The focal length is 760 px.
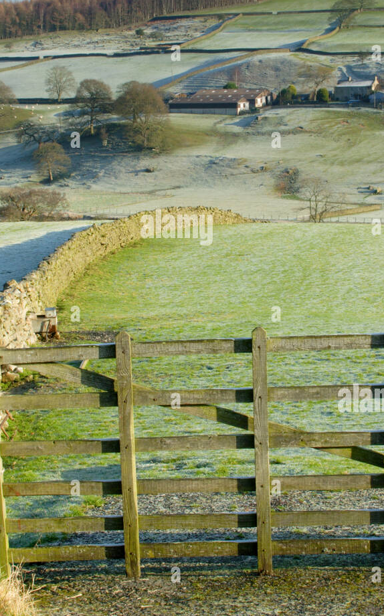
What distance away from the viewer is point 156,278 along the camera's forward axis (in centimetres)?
2580

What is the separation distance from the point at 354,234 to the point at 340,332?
15.7 m

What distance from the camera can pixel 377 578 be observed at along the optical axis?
6309mm

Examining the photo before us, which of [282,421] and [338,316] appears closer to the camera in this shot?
[282,421]

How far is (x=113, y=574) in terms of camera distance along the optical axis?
6.60 m

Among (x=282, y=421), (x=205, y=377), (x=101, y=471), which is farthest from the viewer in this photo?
(x=205, y=377)

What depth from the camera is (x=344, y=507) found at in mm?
8394

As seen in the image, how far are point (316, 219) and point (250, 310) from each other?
41.7 m

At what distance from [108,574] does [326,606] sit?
6.12 feet

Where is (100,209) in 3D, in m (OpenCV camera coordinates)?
(-9.09, -9.78, 74.79)

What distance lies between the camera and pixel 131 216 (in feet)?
105

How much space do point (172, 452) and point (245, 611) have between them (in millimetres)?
5131

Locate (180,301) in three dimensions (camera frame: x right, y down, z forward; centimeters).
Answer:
(-32, -18, 2242)

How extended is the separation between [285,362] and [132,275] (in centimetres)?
1110

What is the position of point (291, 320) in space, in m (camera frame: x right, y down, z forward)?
(2.58, 0.31, 19.95)

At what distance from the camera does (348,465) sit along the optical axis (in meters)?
10.1

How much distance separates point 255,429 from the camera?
20.4 feet

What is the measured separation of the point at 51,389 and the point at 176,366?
2736 millimetres

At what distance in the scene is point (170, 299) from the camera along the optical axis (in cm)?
2285

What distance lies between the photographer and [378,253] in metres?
29.3

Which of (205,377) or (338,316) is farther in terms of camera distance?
(338,316)

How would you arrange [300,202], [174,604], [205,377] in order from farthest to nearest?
[300,202], [205,377], [174,604]

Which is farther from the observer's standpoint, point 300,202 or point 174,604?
point 300,202
